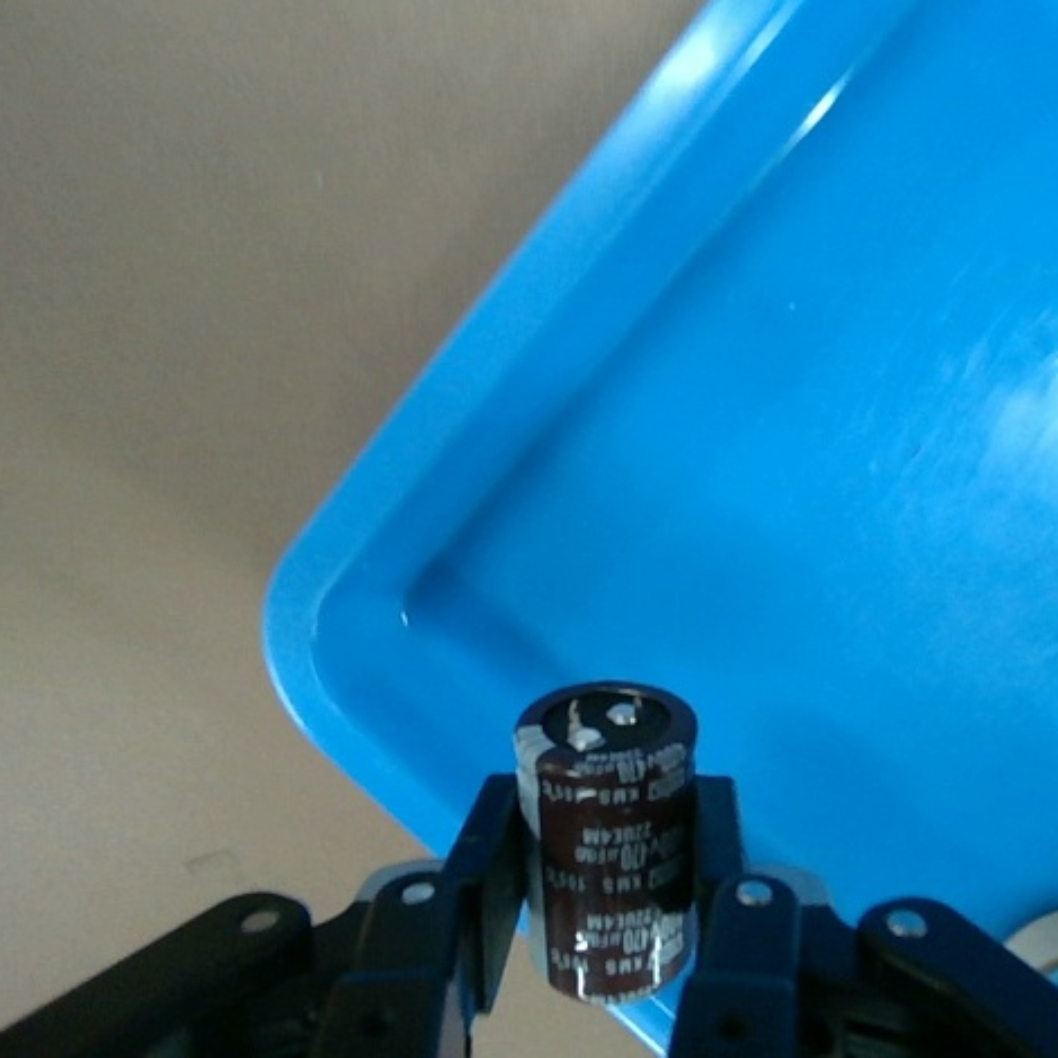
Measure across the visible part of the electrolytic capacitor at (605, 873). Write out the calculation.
Physical size ≈ 5.2 cm
Opposite edges: (605, 683), (605, 1002)
Size in the image = 1002 − 683 = 319 px
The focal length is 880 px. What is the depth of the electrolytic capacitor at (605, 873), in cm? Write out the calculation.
Distance from the camera = focal length × physical size / size in the image = 880 × 5.2 / 319 = 14.3 cm
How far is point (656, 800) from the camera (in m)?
0.137
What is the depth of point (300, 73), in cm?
20.8
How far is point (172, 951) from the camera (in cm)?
10.3
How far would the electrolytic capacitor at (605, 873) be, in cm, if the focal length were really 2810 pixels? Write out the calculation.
Distance from the camera = focal length × physical size / size in the image = 2810 × 5.2 / 319 = 45.8 cm
